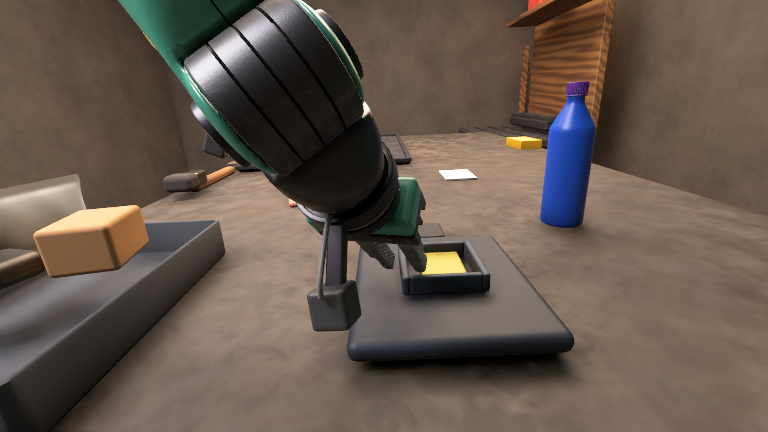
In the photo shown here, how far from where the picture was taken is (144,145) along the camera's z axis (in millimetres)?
2714

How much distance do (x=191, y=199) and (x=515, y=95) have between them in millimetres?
2996

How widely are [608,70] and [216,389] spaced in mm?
2837

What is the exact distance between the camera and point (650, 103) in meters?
1.969

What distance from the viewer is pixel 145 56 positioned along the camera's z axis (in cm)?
277.5

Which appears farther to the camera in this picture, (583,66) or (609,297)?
(583,66)

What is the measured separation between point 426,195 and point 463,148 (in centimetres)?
80.2

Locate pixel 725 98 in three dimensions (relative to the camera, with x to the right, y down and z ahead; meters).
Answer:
(1.522, -0.524, 1.541)

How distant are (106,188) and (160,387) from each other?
104.08 inches

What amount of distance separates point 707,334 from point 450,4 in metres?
3.201

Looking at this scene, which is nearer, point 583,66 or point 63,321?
point 63,321

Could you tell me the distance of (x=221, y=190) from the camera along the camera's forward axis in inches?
39.20

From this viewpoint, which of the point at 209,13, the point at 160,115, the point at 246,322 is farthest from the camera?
the point at 160,115

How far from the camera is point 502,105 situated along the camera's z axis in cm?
316.9

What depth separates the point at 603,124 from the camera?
2393 millimetres

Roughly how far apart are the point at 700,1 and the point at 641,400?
2.217 m

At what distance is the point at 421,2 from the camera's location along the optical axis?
289.6 cm

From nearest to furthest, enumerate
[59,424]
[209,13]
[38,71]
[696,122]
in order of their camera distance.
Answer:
[209,13] → [59,424] → [696,122] → [38,71]

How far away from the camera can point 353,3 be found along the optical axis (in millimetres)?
2893

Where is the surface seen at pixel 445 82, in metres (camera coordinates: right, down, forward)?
(0.551, -1.197, 3.099)

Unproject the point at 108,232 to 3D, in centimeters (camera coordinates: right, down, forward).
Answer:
(-29.6, 1.8, 37.2)

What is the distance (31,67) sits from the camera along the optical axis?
185.8cm
